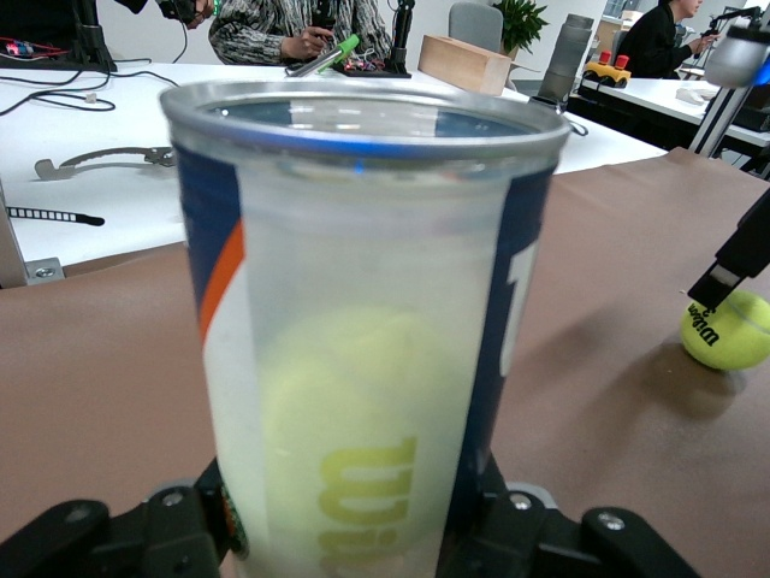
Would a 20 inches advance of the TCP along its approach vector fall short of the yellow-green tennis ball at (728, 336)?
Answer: no
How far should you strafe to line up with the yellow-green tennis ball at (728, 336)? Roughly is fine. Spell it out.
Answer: eleven inches to the right
